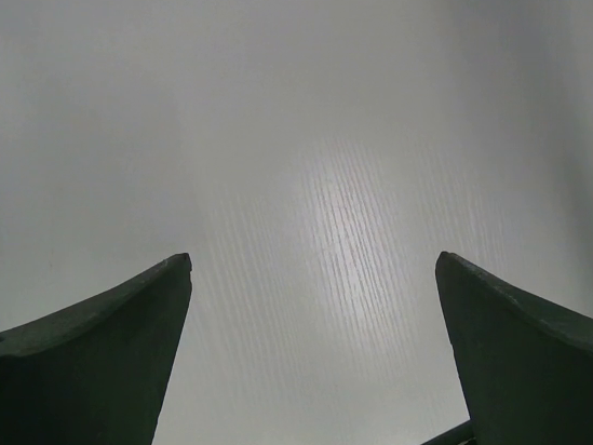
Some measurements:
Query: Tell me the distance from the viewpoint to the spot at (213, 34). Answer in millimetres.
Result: 276
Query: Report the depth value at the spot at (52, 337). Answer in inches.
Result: 3.1
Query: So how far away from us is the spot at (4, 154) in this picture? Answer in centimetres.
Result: 25.2
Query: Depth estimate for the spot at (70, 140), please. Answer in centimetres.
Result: 26.0
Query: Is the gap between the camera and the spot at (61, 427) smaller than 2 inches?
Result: no
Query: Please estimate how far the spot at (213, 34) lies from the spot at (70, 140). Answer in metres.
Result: 0.113
